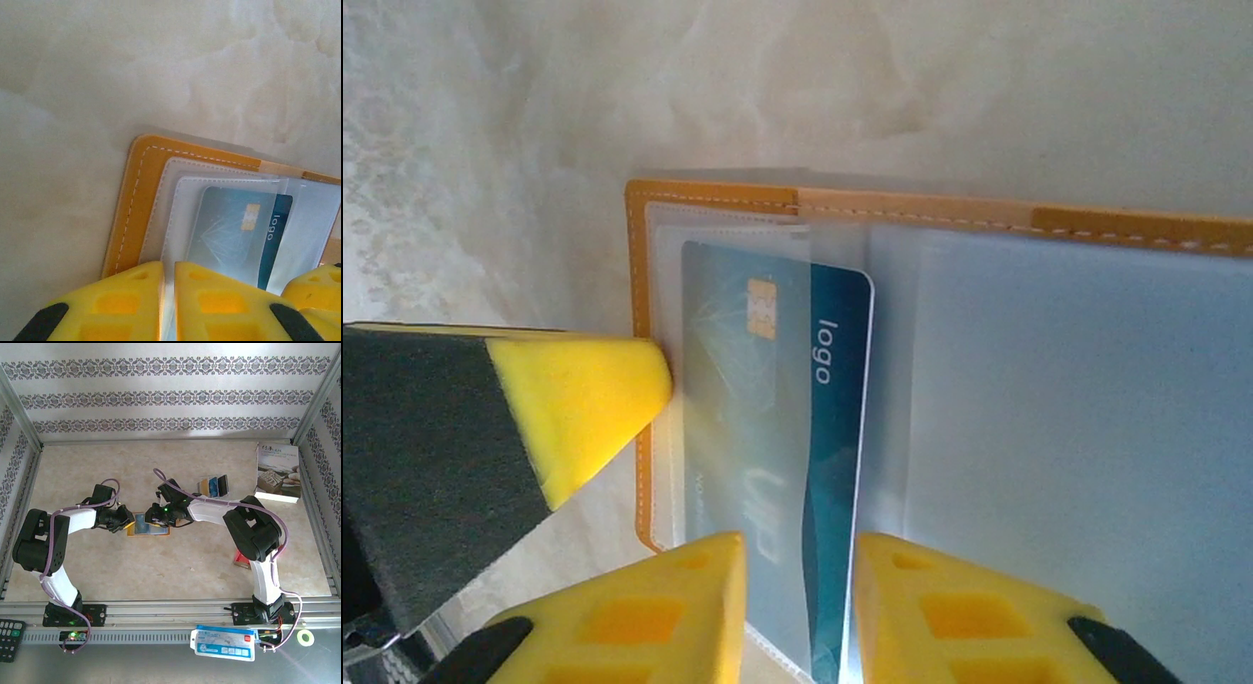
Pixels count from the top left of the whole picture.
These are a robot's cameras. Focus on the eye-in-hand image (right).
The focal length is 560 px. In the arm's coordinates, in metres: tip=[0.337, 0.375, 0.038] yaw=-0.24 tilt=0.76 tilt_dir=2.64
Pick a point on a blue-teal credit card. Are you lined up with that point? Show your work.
Blue-teal credit card: at (770, 428)
Where the gripper would land, going straight down: (857, 521)
Offset right in the image ≈ -0.023 m
Offset up in the image ≈ 0.012 m
Image right, in the arm's axes = (cos(yaw), sin(yaw)) = (cos(-0.24), sin(-0.24)) = (0.971, -0.238)
Image up, in the arm's axes = (-sin(yaw), cos(yaw)) = (0.238, 0.971)
Move = offset right · image right + offset up · image up = -0.023 · (0.971, -0.238) + 0.012 · (0.238, 0.971) = (-0.019, 0.017) m
Target = tip + move = (0.337, 0.375) + (-0.019, 0.017) = (0.318, 0.392) m
Distance to move = √((-0.019)² + 0.017²) = 0.025 m
Lined up (within 0.02 m)? 0.025 ≥ 0.02, so no
